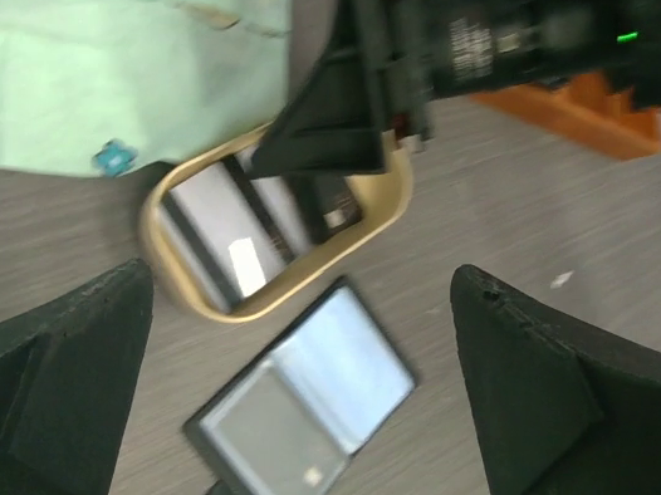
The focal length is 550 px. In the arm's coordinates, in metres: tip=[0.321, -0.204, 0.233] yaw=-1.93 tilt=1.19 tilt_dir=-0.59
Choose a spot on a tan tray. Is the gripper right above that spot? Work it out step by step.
Tan tray: at (381, 191)
Where the gripper would land: (131, 314)
Gap right in the picture ≈ 0.172 m
Gap up in the picture ≈ 0.094 m
Picture right, in the arm's axes = (cos(yaw), sin(yaw)) = (cos(-1.93), sin(-1.93)) = (-0.352, -0.936)
Picture up, in the arm's axes = (-sin(yaw), cos(yaw)) = (0.936, -0.352)
Move = gap right × picture right + gap up × picture up = 0.172 × (-0.352, -0.936) + 0.094 × (0.936, -0.352) = (0.027, -0.194) m
Goal = tip + move = (0.321, -0.204) + (0.027, -0.194) = (0.348, -0.398) m
Length of the move = √(0.027² + (-0.194)²) = 0.196 m
Lined up (within 0.02 m)? 0.196 ≥ 0.02, so no
